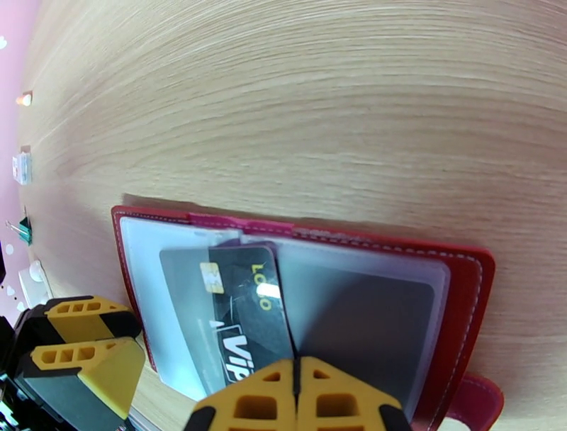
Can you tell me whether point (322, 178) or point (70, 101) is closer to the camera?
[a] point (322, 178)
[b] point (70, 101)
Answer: a
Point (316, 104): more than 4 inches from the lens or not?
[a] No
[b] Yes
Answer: a
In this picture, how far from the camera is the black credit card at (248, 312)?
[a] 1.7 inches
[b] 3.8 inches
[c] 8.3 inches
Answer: b
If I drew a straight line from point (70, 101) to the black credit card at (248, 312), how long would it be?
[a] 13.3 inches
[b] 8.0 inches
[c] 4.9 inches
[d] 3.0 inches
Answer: b
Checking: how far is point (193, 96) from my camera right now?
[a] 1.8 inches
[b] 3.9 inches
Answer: b
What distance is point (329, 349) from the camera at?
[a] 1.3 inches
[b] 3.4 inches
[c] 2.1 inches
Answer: b
